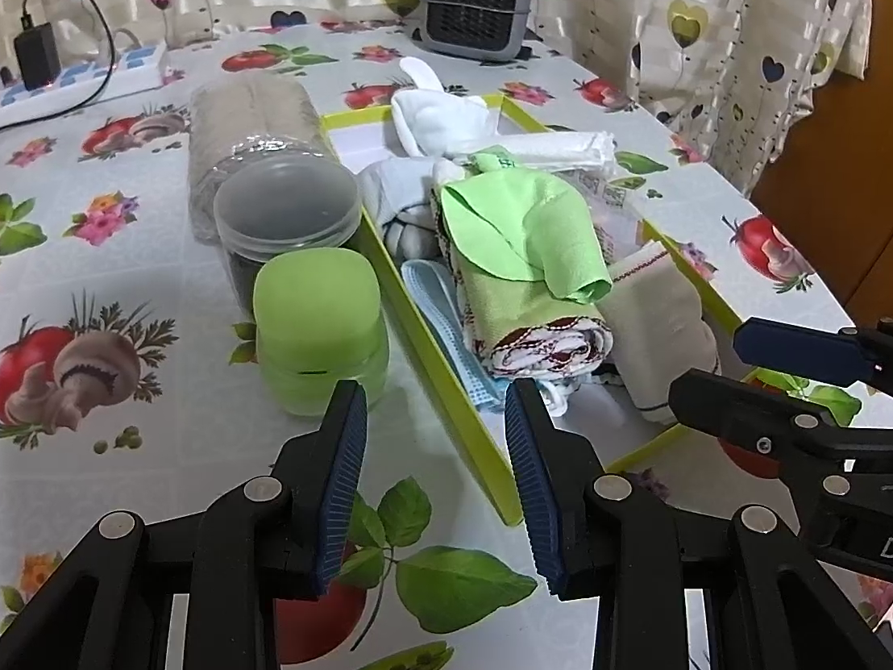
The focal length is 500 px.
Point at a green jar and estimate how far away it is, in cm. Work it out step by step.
Position in the image: (318, 309)
Endpoints: (256, 339), (384, 323)
Size in the image = √((384 - 256)² + (339 - 323)²) = 129 px
Physical size ≈ 4.6 cm
Depth = focal length · physical size / size in the image = 500 · 4.6 / 129 = 17.8 cm
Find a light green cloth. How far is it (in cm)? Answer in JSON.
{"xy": [515, 222], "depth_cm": 20.3}
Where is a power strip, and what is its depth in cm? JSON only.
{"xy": [139, 72], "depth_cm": 42.0}
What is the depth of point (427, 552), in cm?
16.7
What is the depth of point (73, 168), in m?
0.326
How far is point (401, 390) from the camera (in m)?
0.219
